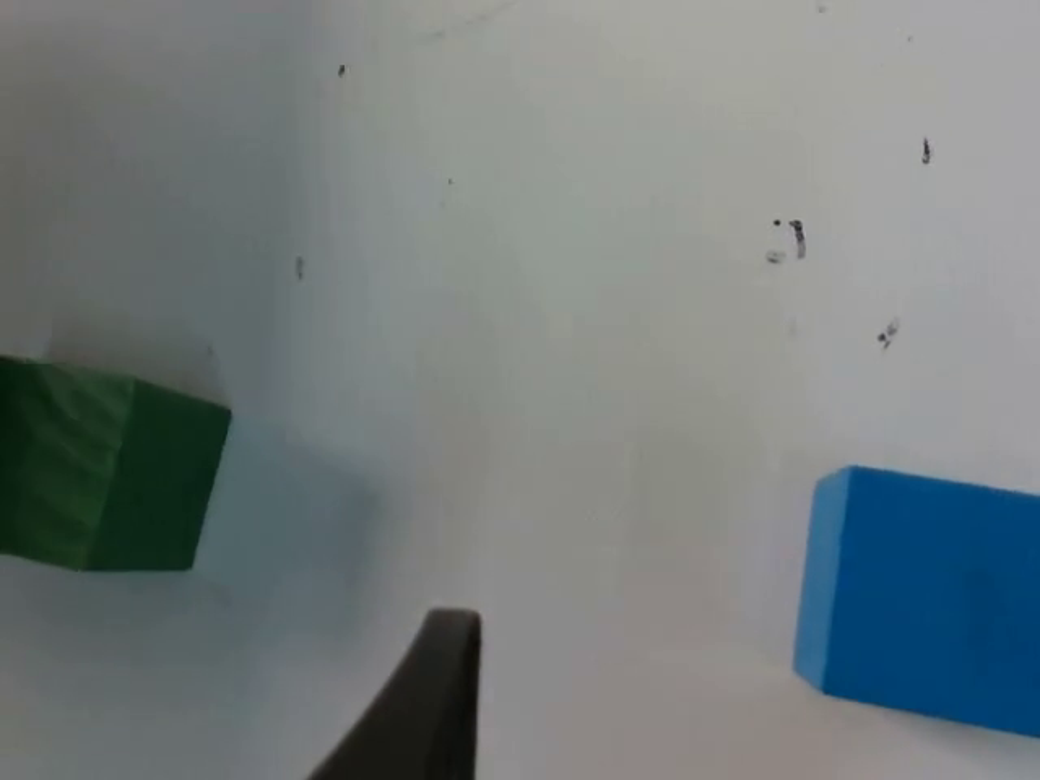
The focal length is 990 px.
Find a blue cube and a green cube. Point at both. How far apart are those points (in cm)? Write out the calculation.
Blue cube: at (918, 618), depth ≈ 21.3 cm
Green cube: at (109, 455), depth ≈ 24.8 cm
Gap in the image plane ≈ 19.0 cm
Depth gap = 24.8 - 21.3 = 3.5 cm
Distance = sqrt(gap in the image plane^2 + depth gap^2) = sqrt(19.0^2 + 3.5^2) = 19.3 cm
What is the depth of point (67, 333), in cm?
31.3
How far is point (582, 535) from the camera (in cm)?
27.6
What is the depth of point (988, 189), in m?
0.276
